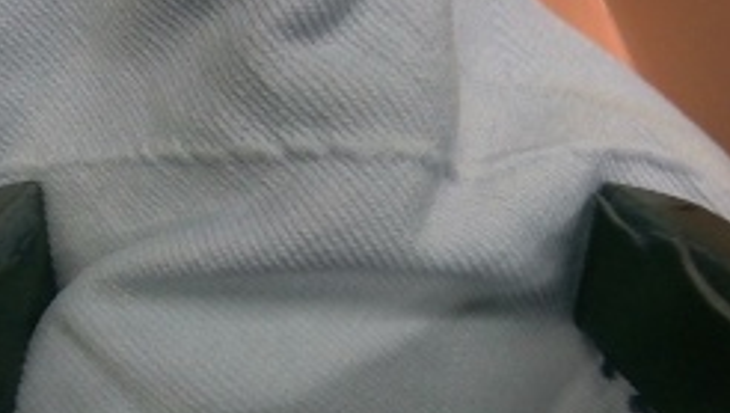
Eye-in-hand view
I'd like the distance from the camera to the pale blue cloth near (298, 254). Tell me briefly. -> 91 millimeters from the camera.
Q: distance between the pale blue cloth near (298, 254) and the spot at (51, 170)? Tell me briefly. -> Close to 44 millimeters.
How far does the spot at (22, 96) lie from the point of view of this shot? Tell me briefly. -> Looks like 101 millimeters.
